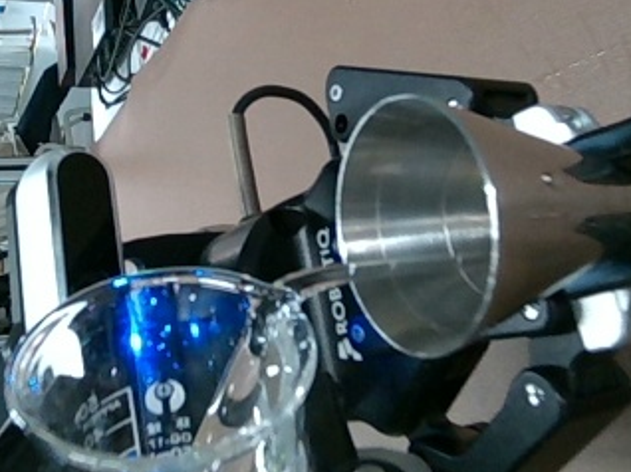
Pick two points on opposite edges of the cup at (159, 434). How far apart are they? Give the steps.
Physical size ≈ 4.5 cm
Opposite edges: (30, 434), (302, 434)
Size in the image = 302 - 30 = 272 px
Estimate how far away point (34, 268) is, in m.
0.254
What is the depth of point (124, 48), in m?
1.163
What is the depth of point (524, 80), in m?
0.422
